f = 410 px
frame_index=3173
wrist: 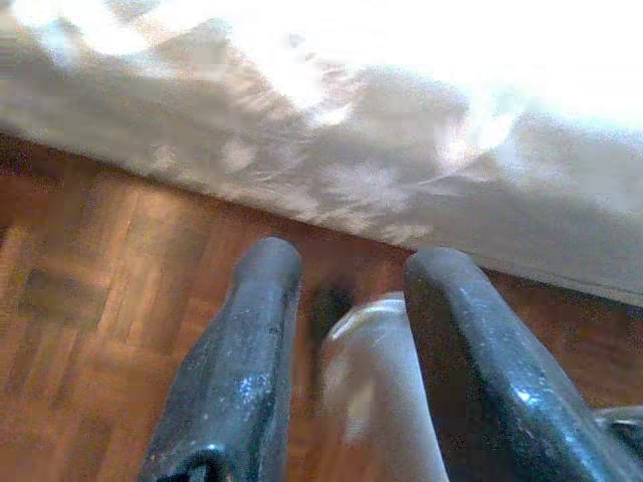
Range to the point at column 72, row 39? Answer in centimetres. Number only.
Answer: 25.3
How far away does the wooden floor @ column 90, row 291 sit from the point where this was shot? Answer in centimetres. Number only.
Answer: 67.1
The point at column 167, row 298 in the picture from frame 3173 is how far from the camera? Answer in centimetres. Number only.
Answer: 67.2
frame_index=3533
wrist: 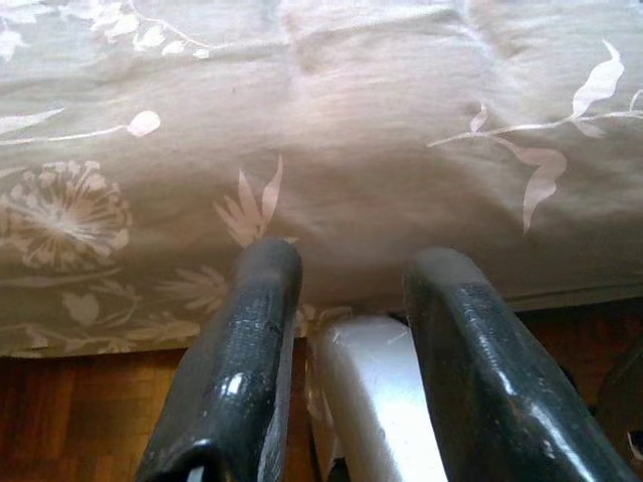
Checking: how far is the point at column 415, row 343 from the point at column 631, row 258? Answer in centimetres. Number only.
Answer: 29.4
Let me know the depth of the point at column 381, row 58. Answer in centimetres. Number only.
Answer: 27.9
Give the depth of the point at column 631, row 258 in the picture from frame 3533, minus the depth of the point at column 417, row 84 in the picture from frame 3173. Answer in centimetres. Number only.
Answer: 5.4
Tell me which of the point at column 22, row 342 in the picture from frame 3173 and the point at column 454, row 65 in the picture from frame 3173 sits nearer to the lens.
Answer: point at column 454, row 65 in the picture from frame 3173
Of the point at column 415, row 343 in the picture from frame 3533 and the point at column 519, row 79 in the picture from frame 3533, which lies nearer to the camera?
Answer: point at column 415, row 343 in the picture from frame 3533
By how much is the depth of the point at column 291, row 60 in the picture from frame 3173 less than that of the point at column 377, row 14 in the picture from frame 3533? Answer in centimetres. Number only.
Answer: 4.9
